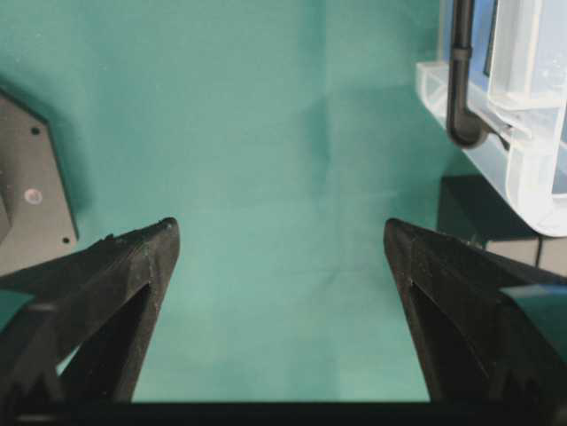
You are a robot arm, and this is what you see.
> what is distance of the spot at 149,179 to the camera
15.2 in
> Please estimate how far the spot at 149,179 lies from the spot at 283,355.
7.5 in
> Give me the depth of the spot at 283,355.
18.6 in
